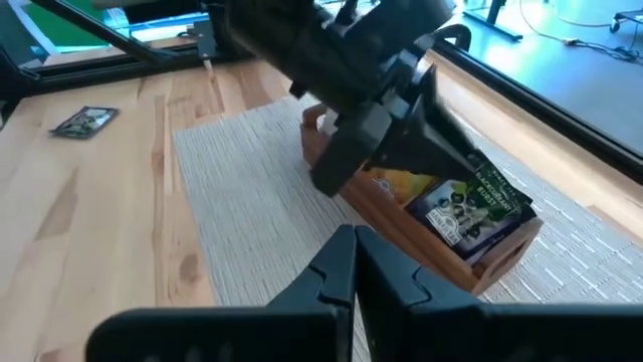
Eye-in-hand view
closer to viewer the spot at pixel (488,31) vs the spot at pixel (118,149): spot at pixel (118,149)
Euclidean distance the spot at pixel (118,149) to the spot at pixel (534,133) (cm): 55
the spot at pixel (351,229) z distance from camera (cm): 10
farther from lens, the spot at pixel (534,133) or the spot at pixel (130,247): spot at pixel (534,133)
